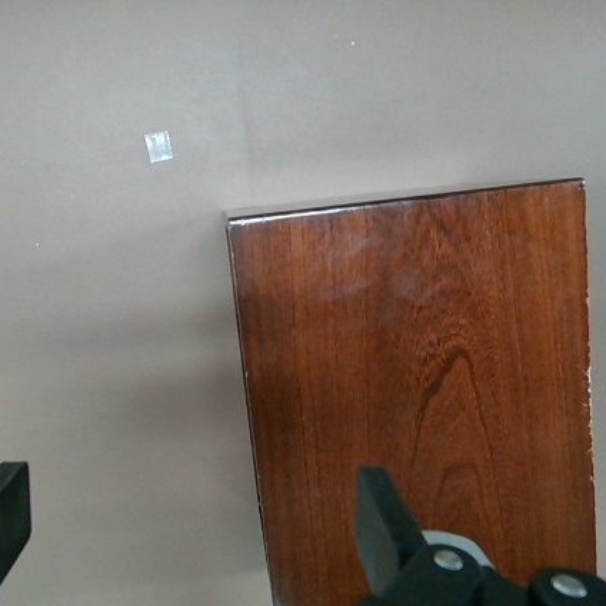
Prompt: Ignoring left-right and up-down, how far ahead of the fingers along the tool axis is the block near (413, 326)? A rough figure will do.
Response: 24 cm

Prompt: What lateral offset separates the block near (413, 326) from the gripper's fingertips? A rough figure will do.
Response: 14 cm to the right

